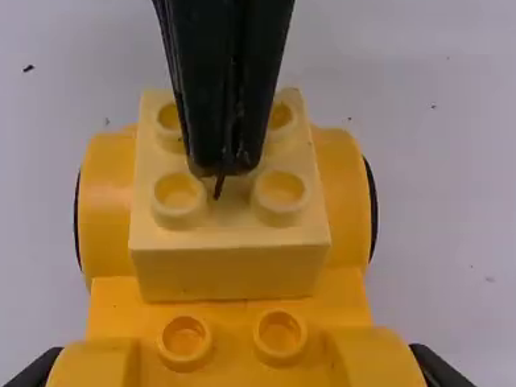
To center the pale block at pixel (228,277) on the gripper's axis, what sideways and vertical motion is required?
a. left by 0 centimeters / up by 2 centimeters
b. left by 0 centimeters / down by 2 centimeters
a
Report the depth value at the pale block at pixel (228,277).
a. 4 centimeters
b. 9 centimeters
b
